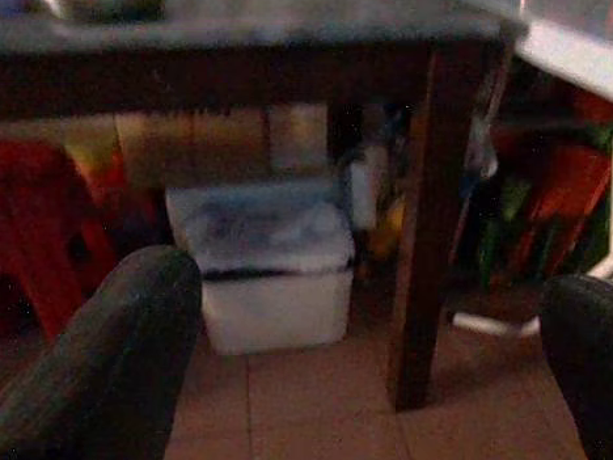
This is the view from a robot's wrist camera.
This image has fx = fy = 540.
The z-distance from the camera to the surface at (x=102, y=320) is 7.3 cm.
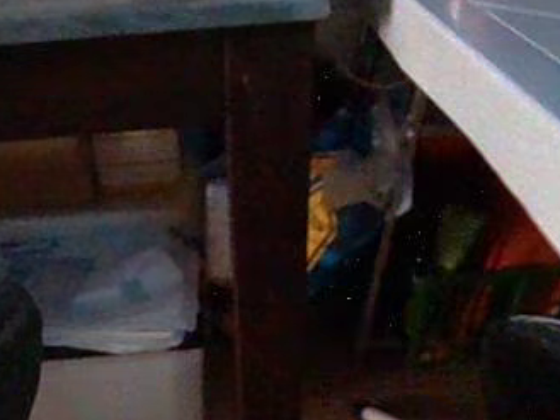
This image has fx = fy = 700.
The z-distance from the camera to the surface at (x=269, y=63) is 46.0 cm.
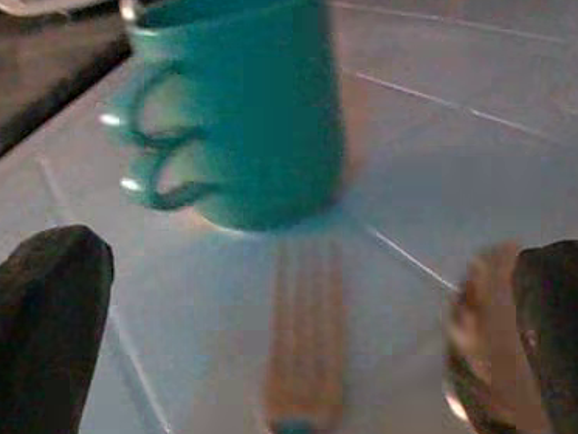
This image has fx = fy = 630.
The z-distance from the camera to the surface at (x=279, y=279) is 22.5 cm.
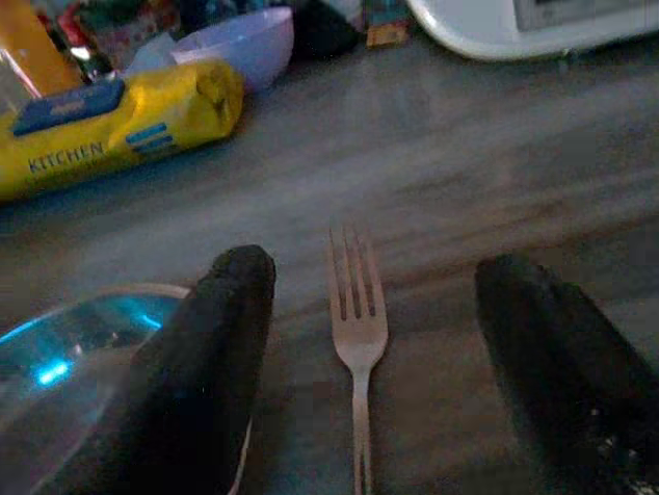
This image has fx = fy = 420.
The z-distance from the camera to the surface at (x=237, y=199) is 27.0 cm.
